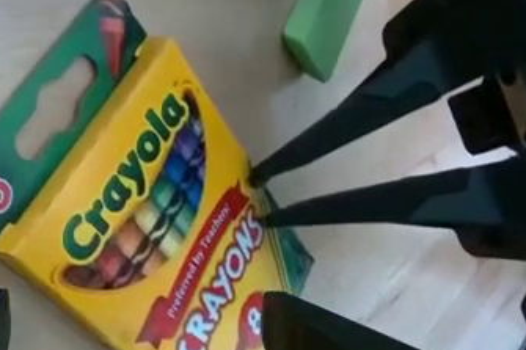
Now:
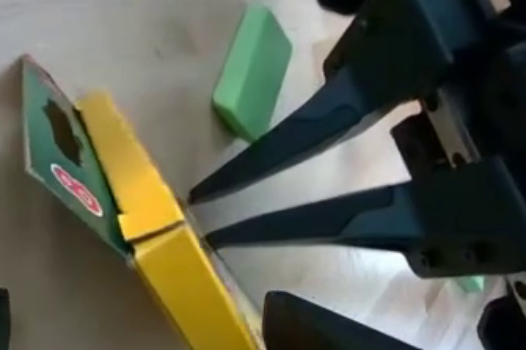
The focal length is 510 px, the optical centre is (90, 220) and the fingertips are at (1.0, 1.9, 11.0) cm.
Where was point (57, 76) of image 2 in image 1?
[136, 1]
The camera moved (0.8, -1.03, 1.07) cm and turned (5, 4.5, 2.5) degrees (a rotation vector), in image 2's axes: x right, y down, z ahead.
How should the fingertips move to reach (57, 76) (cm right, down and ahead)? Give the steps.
Match in image 1: (136, 1)
Lens distortion: small
Without the rotation = (136, 1) rotated by (-5, -4.5, -2.5) degrees = (87, 52)
Disparity in x = 87 - 57 = 30 px
Pixels from centre = 87 - 90 = -3 px
Depth = (focal length * move right - pixels from centre * move ahead) / disparity = (510 * 0.8 - (-3) * 1.07) / 30 = (408 - (-3.21)) / 30 = 411.21 / 30 = 13.7 cm
Right of the camera = (x - centre x) * depth / focal length = (57 - 90) * 13.7 / 510 = -0.9 cm
Down from the camera = (y - centre y) * depth / focal length = (76 - 220) * 13.7 / 510 = -3.9 cm
From the fingertips = (right, down, depth) - fingertips = (-0.9, -3.9, 13.7) - (1.0, 1.9, 11.0) = (-1.9, -5.8, 2.7) cm
Between the fingers? no
